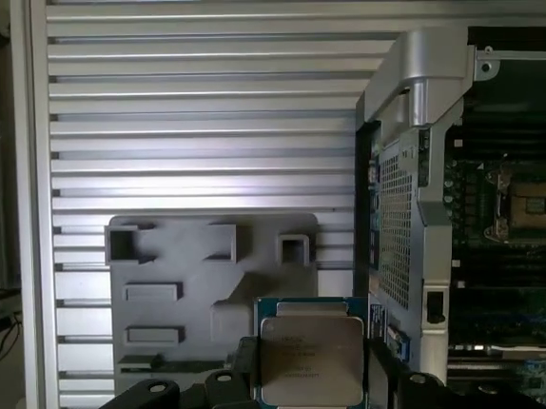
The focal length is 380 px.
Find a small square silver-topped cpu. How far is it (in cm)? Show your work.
Position in the image: (310, 352)
Edge pixels: (311, 315), (311, 406)
Size in the image = 406 - 315 = 91 px
True size: about 3.4 cm
Distance from the camera = focal length * true size / size in the image = 380 * 3.4 / 91 = 14.2 cm
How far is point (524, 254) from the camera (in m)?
0.373
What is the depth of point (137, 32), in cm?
38.6
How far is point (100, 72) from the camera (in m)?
0.387
